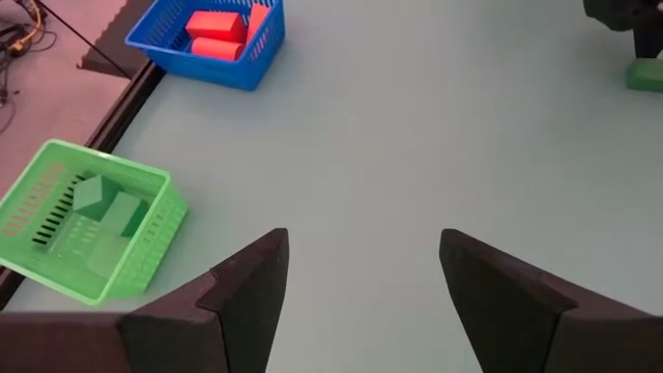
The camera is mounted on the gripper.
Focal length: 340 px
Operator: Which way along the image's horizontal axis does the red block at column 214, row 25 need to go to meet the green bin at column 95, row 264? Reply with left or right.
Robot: left
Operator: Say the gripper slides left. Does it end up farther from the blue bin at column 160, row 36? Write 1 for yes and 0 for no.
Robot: 0
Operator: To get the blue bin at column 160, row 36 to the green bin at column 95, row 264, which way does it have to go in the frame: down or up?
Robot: down
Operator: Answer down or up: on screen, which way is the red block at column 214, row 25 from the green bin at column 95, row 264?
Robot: up
